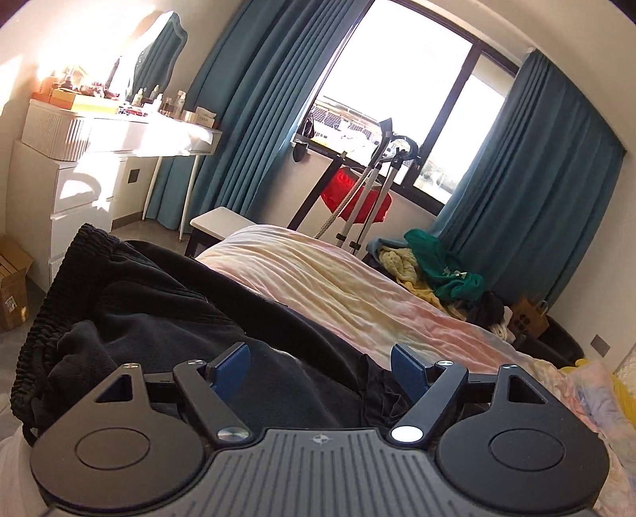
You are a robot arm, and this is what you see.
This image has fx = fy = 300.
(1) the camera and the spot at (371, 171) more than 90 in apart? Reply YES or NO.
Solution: NO
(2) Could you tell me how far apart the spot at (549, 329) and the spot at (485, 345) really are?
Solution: roughly 152.1 cm
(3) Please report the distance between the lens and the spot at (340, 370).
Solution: roughly 36.8 cm
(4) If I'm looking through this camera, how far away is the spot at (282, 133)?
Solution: roughly 166.8 cm
